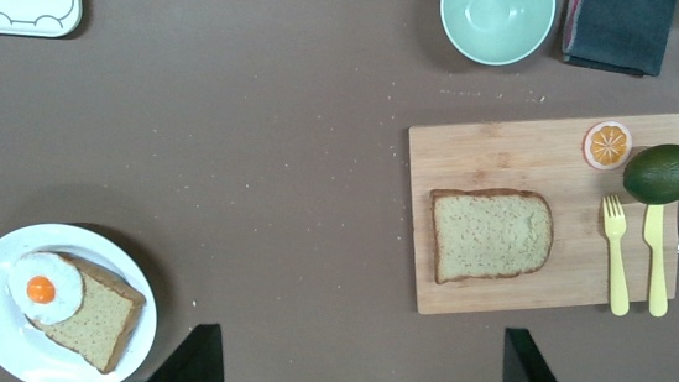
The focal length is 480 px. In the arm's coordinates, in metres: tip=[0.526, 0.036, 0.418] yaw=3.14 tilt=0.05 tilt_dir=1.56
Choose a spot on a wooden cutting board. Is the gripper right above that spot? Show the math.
Wooden cutting board: pixel (526, 156)
Spot straight below the gripper: (386, 156)
Error right in the image ≈ 0.165 m
Error up in the image ≈ -0.002 m
Image right, in the arm's axes = (cos(yaw), sin(yaw)) = (cos(3.14), sin(3.14)) = (-1.000, 0.002)
Image up, in the arm's axes = (-sin(yaw), cos(yaw)) = (-0.002, -1.000)
Move = error right × image right + error up × image up = 0.165 × (-1.000, 0.002) + (-0.002) × (-0.002, -1.000) = (-0.165, 0.002) m
New position = tip + move = (0.526, 0.036) + (-0.165, 0.002) = (0.361, 0.038) m
Distance to move = √((-0.165)² + 0.002²) = 0.165 m
Lined up (within 0.02 m)? 0.165 ≥ 0.02, so no
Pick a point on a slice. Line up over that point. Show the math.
Slice: pixel (492, 234)
Spot straight below the gripper: (386, 156)
Error right in the image ≈ 0.124 m
Error up in the image ≈ -0.091 m
Image right, in the arm's axes = (cos(yaw), sin(yaw)) = (cos(3.14), sin(3.14)) = (-1.000, 0.002)
Image up, in the arm's axes = (-sin(yaw), cos(yaw)) = (-0.002, -1.000)
Move = error right × image right + error up × image up = 0.124 × (-1.000, 0.002) + (-0.091) × (-0.002, -1.000) = (-0.124, 0.091) m
New position = tip + move = (0.526, 0.036) + (-0.124, 0.091) = (0.402, 0.127) m
Distance to move = √((-0.124)² + 0.091²) = 0.154 m
Lined up already (within 0.02 m)? 0.154 ≥ 0.02, so no
